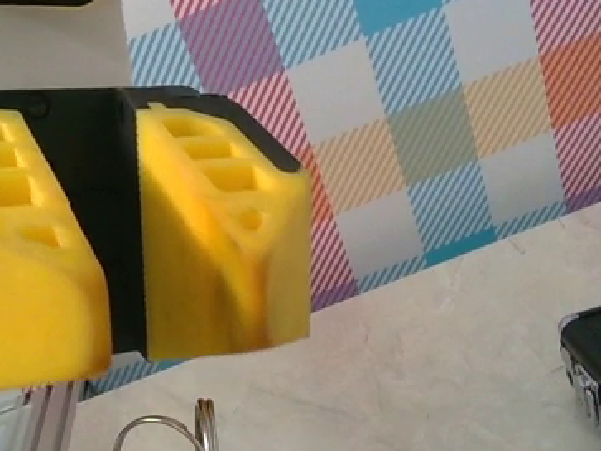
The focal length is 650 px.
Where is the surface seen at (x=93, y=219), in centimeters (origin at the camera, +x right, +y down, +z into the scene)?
(-5.1, -0.2, 15.7)

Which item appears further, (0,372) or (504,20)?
(504,20)

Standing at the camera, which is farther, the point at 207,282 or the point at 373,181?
the point at 373,181

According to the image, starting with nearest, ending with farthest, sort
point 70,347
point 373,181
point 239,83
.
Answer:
1. point 70,347
2. point 239,83
3. point 373,181

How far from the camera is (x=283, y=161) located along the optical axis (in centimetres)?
12.8

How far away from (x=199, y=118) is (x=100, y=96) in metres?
0.03

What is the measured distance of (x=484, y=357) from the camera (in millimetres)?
577

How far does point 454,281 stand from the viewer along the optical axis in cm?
70.3

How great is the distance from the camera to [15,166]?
4.31 inches

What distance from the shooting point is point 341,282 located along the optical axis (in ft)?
2.61

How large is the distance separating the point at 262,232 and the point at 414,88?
66.2cm

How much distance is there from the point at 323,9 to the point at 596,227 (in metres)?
0.36

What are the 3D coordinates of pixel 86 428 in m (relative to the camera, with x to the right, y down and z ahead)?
(-0.226, 0.216, 0.656)

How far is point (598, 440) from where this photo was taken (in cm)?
46.6

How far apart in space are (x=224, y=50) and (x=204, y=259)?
23.55 inches

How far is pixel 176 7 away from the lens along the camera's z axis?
2.141 feet

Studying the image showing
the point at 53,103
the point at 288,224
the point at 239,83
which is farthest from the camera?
the point at 239,83

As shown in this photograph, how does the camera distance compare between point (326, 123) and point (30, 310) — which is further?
point (326, 123)

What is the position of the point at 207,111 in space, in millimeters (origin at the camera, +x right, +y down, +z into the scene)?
(-21, -25, 145)

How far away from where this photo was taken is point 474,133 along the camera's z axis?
0.77 metres

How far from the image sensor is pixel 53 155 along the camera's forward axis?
5.87 inches

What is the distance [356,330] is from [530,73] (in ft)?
1.13

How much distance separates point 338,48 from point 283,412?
1.230 feet
